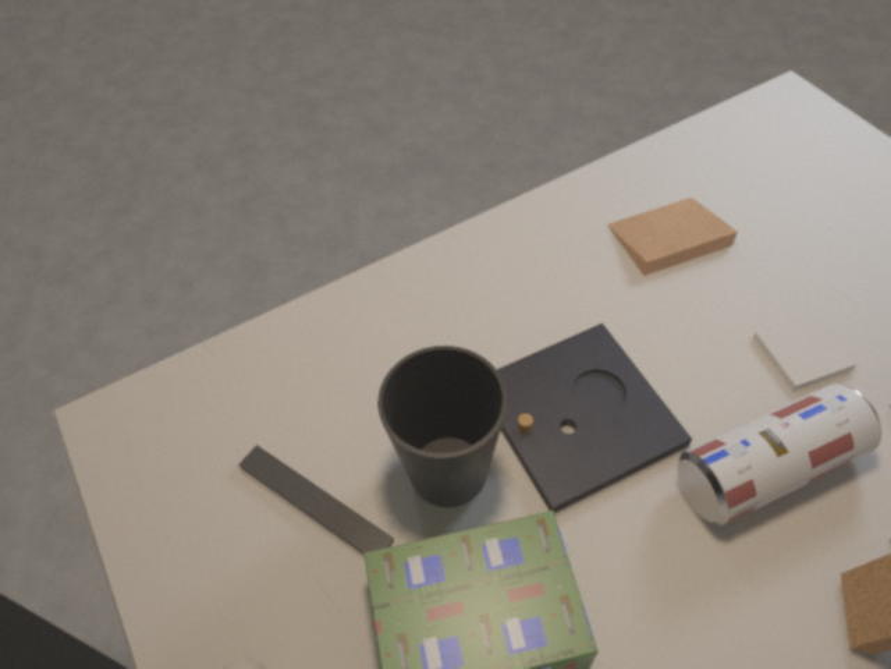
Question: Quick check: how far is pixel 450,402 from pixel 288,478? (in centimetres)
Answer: 13 cm

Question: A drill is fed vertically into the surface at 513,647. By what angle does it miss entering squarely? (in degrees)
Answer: 0 degrees

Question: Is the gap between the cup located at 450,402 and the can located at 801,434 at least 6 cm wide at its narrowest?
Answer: yes

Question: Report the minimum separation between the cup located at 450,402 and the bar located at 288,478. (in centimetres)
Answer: 4 cm

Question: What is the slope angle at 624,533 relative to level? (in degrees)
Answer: 0 degrees

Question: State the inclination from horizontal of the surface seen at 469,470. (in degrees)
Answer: 83 degrees

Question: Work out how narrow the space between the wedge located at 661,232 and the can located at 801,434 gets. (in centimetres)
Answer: 16 cm

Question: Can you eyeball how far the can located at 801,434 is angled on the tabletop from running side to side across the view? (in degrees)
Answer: 24 degrees

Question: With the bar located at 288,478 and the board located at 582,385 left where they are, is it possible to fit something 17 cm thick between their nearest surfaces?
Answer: no

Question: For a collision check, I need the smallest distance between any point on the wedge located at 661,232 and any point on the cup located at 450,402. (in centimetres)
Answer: 22 cm

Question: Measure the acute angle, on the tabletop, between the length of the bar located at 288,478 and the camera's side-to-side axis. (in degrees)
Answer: 35 degrees

